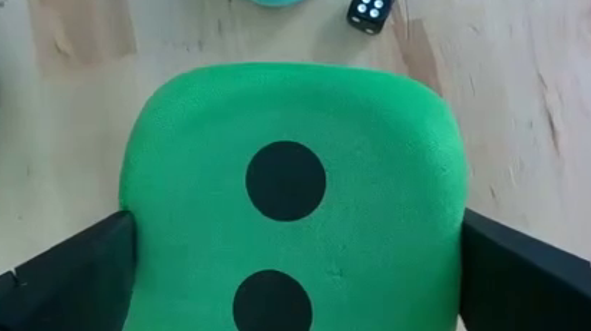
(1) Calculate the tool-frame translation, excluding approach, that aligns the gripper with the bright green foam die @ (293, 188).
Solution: 0.3 centimetres left, then 1.8 centimetres up
